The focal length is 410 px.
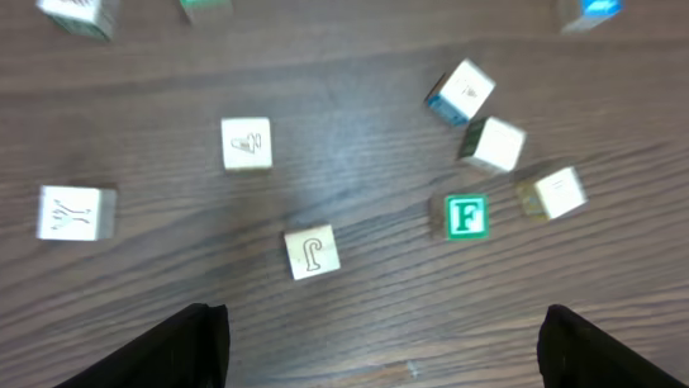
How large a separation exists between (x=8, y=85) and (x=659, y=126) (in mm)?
486

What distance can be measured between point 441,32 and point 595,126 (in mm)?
150

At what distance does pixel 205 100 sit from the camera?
0.286 meters

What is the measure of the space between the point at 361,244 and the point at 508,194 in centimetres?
12.1

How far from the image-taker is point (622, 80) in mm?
327

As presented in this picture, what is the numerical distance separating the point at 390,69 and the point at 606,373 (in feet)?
0.878

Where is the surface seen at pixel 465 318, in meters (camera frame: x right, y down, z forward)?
(0.091, 0.094, 0.307)

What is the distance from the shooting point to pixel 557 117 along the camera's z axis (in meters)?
0.319

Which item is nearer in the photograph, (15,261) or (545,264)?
(15,261)

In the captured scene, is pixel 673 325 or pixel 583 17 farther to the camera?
pixel 673 325

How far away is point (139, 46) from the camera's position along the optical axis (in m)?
0.281

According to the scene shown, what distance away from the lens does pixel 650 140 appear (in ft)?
1.082

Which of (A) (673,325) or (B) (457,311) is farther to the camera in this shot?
(A) (673,325)

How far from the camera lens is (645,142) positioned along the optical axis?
1.080ft

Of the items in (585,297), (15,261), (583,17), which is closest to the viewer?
(15,261)

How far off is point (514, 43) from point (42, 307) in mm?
380

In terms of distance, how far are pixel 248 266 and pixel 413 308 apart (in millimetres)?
122

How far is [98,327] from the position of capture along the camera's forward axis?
0.276 meters

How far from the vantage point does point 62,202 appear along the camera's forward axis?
24.6cm

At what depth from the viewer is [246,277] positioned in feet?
0.943

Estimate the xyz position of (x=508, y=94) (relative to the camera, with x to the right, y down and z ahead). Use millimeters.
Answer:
(129, -78, 314)

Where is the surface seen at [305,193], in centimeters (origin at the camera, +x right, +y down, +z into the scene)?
(-2.7, -0.1, 29.4)

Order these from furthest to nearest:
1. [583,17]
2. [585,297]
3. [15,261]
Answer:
[585,297]
[583,17]
[15,261]
